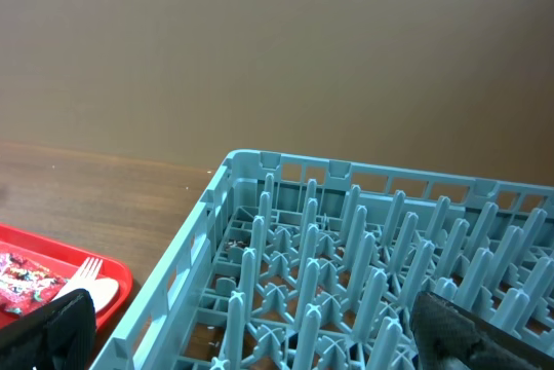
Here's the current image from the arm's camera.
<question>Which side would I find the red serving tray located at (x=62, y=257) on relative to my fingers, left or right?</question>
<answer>left</answer>
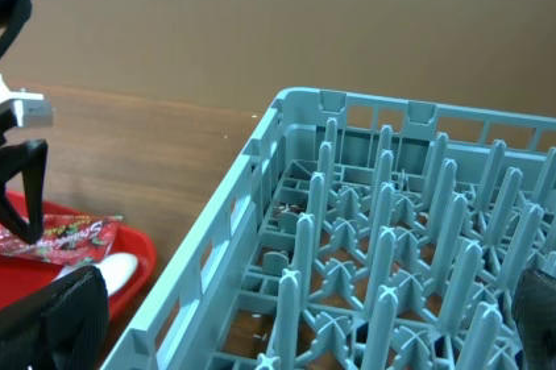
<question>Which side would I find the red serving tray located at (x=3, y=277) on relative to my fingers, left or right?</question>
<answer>left</answer>
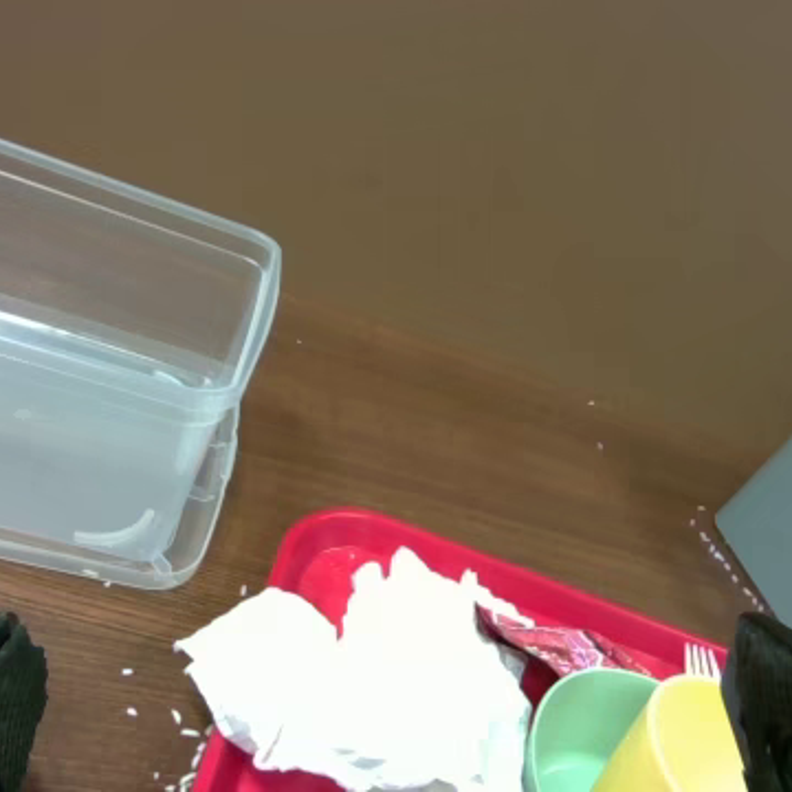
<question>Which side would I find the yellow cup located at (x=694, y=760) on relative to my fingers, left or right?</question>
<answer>right</answer>
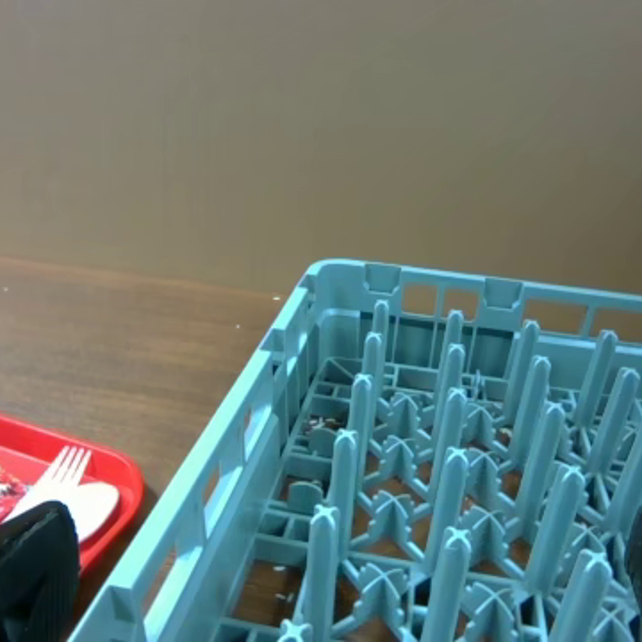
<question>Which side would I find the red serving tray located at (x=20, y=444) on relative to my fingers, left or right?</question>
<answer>left</answer>
